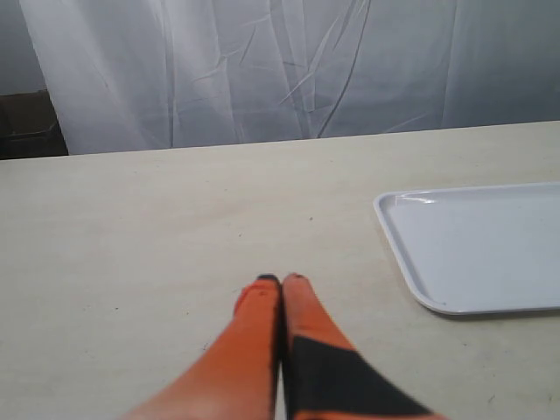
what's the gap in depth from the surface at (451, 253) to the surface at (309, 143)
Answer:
264 millimetres.
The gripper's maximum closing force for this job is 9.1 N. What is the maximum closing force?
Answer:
The maximum closing force is 9.1 N.
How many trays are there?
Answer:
One tray.
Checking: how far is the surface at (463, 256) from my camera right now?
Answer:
425 millimetres.
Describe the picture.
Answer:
A pale wooden table holds a white tray on the right, with a grey sheet hanging behind it and blurry orange and dark gripper fingers in the foreground.
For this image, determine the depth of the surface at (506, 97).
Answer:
793 millimetres.
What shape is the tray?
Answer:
The tray is rectangular with rounded corners.
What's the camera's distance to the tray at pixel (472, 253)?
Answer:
429 millimetres.
